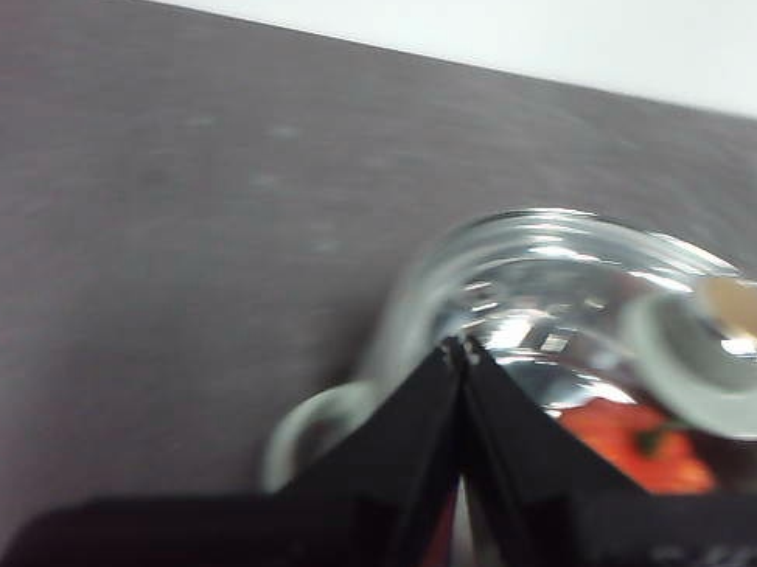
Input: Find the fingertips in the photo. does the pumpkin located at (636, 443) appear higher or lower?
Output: lower
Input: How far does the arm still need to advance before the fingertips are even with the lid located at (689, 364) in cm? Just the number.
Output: 10.4
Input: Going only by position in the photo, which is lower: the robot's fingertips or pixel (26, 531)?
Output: pixel (26, 531)
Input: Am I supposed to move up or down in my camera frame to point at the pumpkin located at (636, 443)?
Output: down
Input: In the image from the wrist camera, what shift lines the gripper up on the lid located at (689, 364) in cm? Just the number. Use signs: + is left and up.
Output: [-8.2, -6.6]
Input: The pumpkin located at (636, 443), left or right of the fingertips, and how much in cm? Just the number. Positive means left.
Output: -7.8
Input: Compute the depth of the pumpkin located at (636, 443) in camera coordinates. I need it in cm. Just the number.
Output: 31.2
